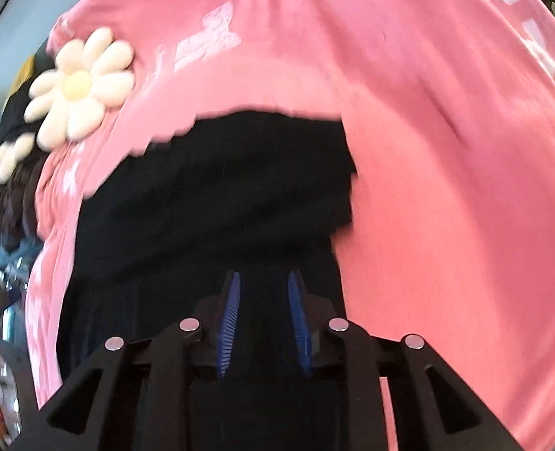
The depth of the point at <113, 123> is 54.4 centimetres.
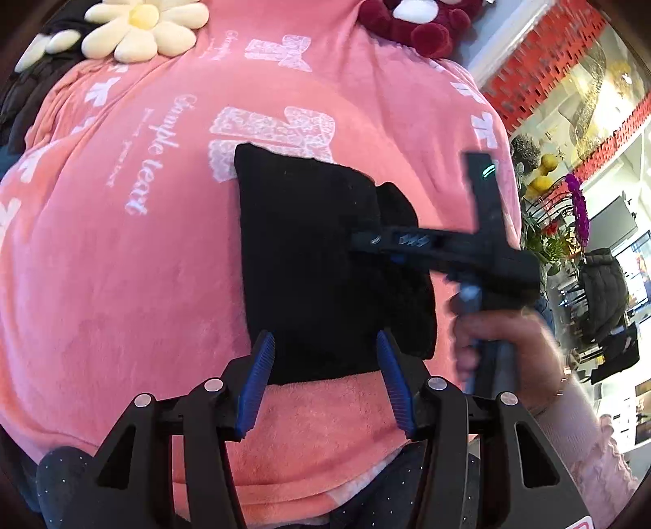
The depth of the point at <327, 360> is 22.2 centimetres.
